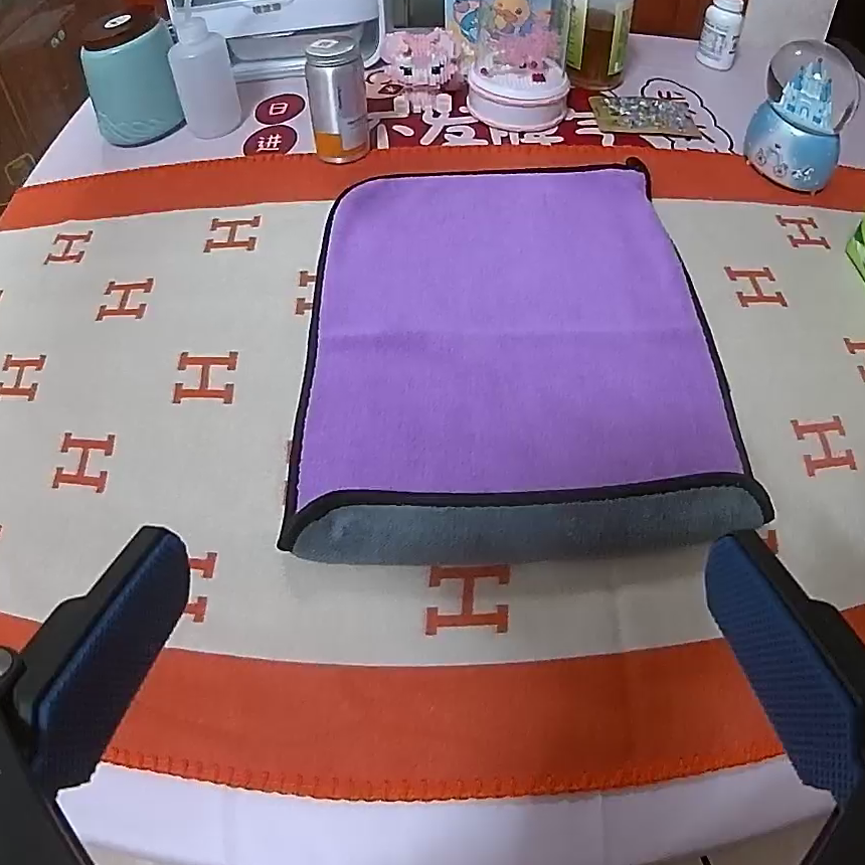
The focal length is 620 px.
(1) The snow globe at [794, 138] lands on which side, left or right, if the image is flipped side-to-side?
Solution: Left
(2) Would a sleeve tailored to the snow globe be too loose on the purple towel at [514, 364]?
Solution: No
